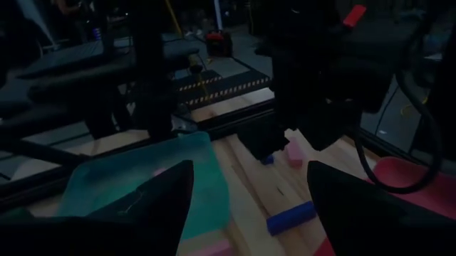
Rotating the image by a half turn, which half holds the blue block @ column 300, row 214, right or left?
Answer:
left
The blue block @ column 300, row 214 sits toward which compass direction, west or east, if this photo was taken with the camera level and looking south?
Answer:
west
